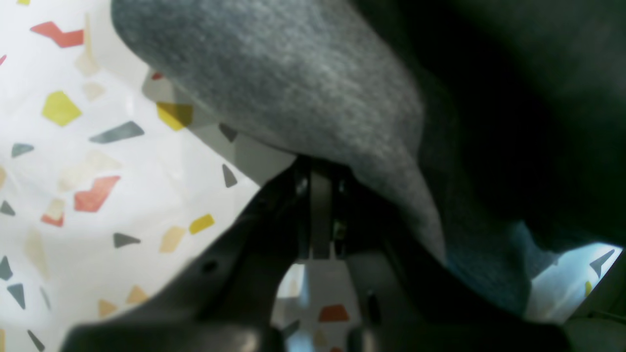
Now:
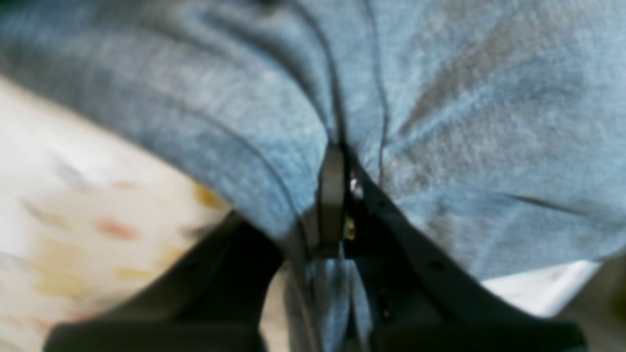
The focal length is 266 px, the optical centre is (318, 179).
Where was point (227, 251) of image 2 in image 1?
on the gripper
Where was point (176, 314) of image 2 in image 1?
on the gripper
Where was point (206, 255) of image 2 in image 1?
on the gripper
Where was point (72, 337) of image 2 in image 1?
on the gripper
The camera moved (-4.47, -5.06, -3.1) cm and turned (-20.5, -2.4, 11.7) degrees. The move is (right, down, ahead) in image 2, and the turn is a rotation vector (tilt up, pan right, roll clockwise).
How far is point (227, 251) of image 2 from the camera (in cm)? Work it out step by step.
In image 1: it moves with the camera, so can't triangulate
Depth by eye ~ 6.9 cm
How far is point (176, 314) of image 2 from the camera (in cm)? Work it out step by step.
In image 1: it moves with the camera, so can't triangulate
Depth by eye ~ 5.0 cm
